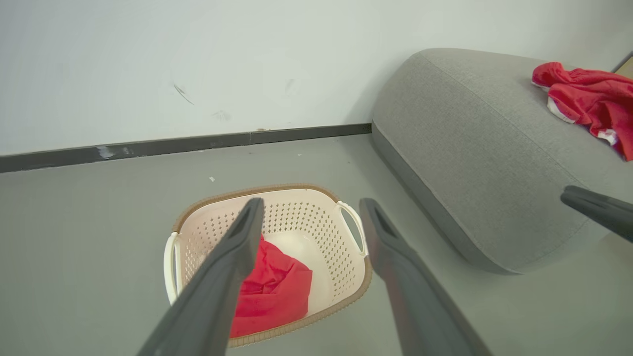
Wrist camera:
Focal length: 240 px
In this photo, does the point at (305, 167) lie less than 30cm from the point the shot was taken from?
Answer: no
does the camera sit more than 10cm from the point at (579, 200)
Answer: yes
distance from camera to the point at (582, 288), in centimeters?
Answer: Close to 62cm.
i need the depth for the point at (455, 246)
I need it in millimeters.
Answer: The camera is 592mm from the point at (455, 246).
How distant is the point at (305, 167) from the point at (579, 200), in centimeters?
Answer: Around 56cm.
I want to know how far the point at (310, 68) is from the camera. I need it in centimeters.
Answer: The depth is 60cm.
